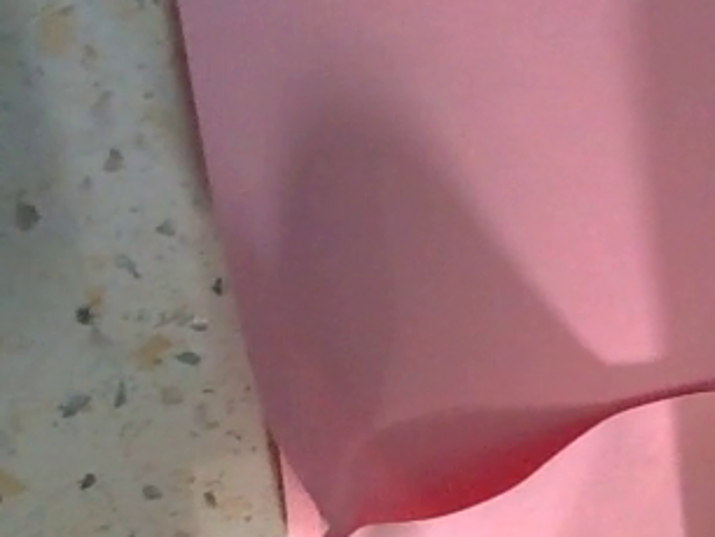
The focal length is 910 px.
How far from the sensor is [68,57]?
84 mm

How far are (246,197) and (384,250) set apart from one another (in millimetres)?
19

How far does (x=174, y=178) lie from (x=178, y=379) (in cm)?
2.1

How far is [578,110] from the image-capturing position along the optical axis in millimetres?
122

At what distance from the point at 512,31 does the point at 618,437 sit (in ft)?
0.207

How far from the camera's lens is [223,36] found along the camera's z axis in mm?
92

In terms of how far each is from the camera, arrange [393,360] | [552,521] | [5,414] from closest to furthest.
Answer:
[5,414] < [393,360] < [552,521]

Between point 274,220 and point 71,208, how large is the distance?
2.2 centimetres

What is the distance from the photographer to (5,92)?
0.268ft

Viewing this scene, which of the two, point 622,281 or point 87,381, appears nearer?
point 87,381

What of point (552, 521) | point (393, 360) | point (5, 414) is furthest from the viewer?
point (552, 521)

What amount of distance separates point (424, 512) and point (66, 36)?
0.071 m

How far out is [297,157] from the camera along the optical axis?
0.099 metres

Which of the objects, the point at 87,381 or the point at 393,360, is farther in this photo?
the point at 393,360

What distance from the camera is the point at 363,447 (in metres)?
0.110

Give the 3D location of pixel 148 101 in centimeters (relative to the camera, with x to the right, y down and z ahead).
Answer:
(-2.0, -1.6, 8.9)

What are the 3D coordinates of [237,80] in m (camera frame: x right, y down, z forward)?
(-0.012, -0.019, 0.094)

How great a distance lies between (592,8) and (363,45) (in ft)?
0.121

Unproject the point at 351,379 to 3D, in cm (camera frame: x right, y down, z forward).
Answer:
(-0.1, 1.3, 10.7)

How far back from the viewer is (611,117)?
12.5cm

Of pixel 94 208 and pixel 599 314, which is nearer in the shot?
pixel 94 208

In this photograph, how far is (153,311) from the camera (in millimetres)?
92

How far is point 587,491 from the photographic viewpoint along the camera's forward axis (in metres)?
0.134
